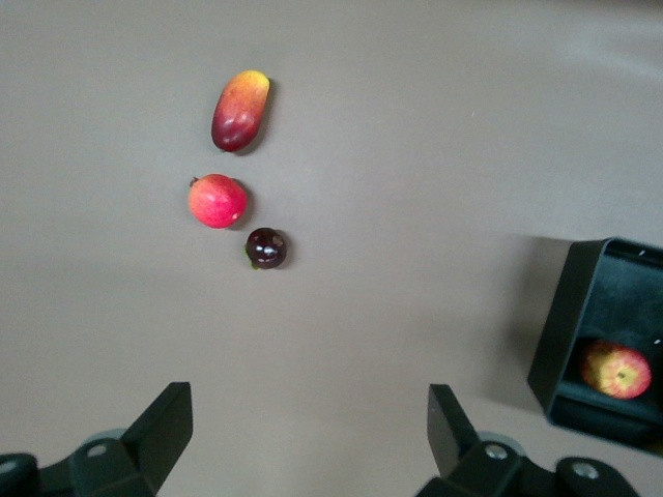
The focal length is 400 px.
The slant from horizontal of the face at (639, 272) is 1°.
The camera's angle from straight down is 9°.
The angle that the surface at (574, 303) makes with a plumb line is 5°.
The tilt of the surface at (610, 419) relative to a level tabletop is 77°.
